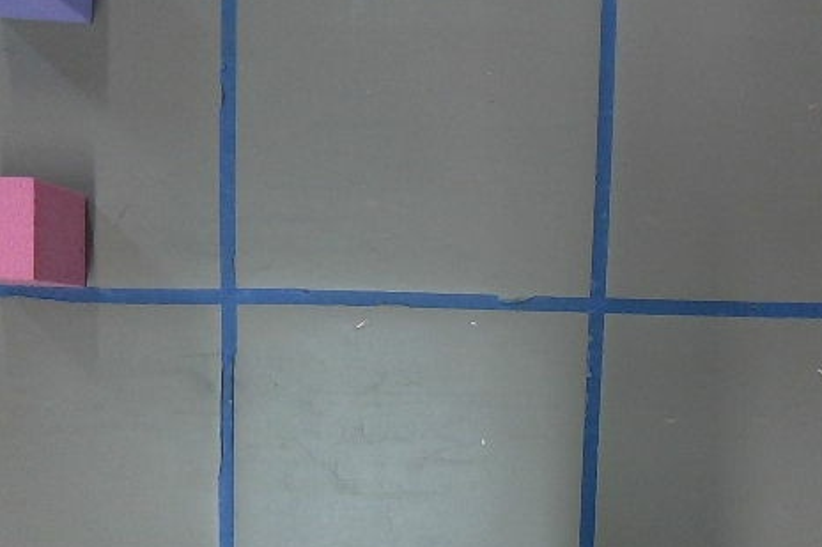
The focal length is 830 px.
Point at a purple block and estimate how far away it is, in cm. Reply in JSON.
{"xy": [25, 2], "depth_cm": 49.6}
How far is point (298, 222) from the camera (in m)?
0.53
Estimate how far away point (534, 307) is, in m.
0.53
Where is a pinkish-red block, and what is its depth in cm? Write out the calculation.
Position in the image: (13, 231)
Edge pixels: (9, 281), (12, 177)
Apparent span = √((12 − 9)² + (281 − 177)²) = 104 px
Real span ≈ 6.0 cm
Distance from the camera = focal length × real span / apparent span = 830 × 6.0 / 104 = 47.9 cm
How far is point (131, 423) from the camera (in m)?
0.55
